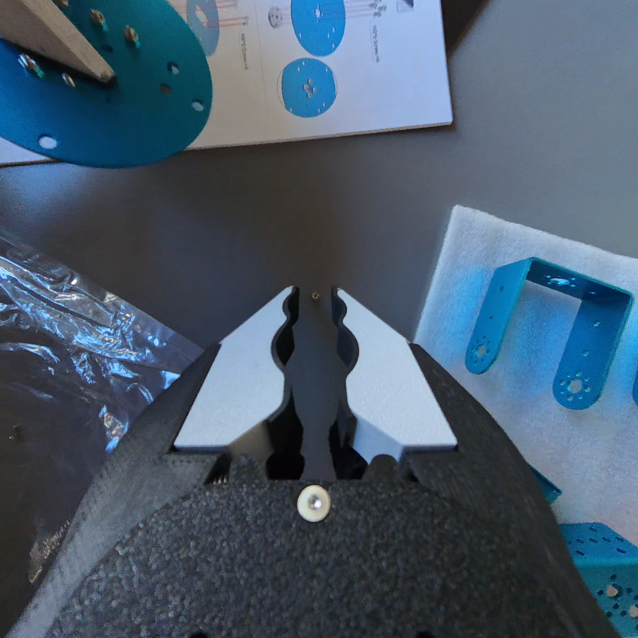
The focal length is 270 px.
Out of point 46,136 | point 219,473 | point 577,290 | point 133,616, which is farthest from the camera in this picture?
point 577,290

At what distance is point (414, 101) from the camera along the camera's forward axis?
0.530ft

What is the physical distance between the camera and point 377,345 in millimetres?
94

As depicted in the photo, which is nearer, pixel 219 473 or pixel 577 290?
pixel 219 473

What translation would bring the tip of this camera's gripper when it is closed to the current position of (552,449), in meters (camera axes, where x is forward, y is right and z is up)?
(0.005, 0.137, -0.091)

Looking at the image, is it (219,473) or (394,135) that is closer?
(219,473)

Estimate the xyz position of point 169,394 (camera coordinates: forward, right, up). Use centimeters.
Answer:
(7.6, -4.2, -2.1)

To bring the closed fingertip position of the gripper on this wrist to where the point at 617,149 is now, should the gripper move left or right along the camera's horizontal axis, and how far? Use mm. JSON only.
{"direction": "right", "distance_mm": 186}

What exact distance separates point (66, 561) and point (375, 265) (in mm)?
157

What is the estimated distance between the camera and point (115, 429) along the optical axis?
0.508 ft

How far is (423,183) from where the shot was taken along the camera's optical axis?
0.534 ft

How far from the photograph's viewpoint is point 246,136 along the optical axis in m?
0.160

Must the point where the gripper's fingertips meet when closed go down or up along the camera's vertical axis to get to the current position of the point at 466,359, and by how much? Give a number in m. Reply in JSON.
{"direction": "down", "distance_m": 0.038}

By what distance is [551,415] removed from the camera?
0.157m

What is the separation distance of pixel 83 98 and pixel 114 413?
149 mm

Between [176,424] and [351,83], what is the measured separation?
0.658 feet

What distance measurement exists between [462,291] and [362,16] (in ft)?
0.577

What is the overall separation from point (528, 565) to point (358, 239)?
14.8 centimetres

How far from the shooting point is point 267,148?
161mm

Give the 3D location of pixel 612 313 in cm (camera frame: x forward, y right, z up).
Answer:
(13.9, 15.3, 0.3)

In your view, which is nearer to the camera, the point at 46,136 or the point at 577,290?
the point at 46,136

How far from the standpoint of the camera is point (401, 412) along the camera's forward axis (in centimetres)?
7.1

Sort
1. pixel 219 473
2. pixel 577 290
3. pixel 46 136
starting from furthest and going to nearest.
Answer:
pixel 577 290 → pixel 46 136 → pixel 219 473

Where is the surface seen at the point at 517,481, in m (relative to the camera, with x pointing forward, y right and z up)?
(0.056, 0.042, -0.034)

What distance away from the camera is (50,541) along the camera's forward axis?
15.3cm

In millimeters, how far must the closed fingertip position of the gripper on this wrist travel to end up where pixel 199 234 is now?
79

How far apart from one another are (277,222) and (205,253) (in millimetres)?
46
